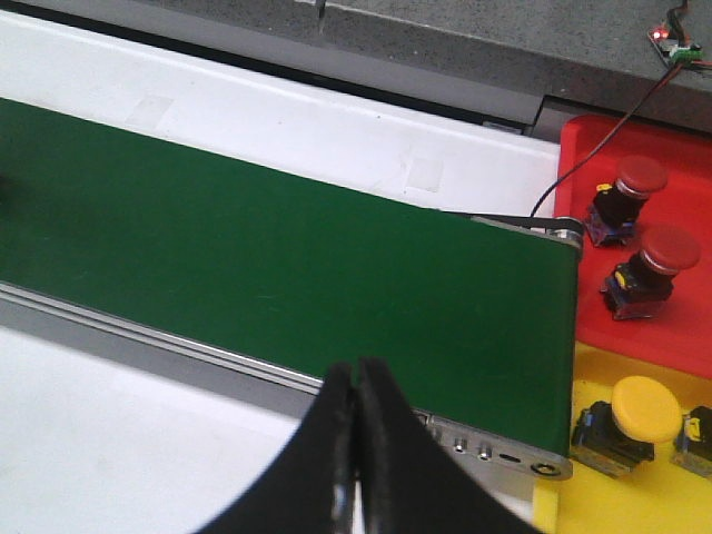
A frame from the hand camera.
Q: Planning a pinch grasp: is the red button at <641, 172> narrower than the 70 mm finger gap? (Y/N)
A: Y
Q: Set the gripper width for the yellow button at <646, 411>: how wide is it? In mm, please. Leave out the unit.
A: 36
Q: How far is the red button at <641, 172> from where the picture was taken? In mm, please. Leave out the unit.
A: 416
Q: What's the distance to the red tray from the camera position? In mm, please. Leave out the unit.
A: 417
